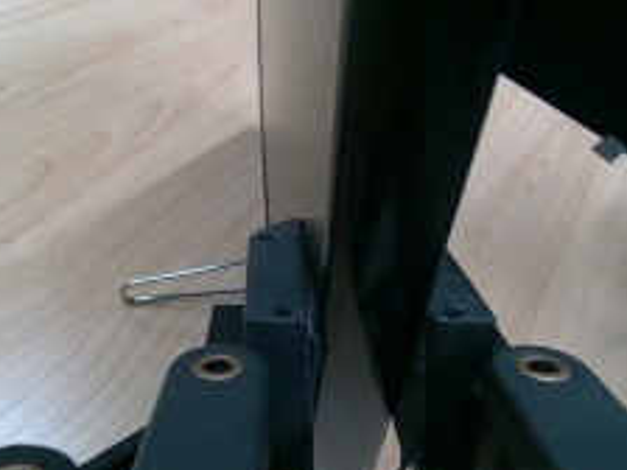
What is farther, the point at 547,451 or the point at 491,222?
the point at 491,222

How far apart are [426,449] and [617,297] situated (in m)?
0.397

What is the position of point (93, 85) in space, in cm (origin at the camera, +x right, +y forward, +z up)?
(-13.9, 38.0, 9.4)

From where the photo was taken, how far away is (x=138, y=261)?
0.301m

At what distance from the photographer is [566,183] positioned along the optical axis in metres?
0.507

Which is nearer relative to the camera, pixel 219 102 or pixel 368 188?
pixel 368 188

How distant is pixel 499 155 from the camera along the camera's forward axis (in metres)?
0.501

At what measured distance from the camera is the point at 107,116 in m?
0.366

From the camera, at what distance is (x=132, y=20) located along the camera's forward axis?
444 millimetres

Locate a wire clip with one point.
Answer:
[177, 278]

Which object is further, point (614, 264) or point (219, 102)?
point (614, 264)

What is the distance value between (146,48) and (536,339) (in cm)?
32.2

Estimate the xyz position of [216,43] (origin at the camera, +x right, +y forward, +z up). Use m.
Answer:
(-0.074, 0.463, 0.144)

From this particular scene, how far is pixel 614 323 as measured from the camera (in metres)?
0.407

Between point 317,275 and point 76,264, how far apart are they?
0.229 metres

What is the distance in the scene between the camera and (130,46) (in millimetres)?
422

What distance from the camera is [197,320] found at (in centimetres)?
29.1

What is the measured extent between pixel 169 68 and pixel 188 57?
0.081ft
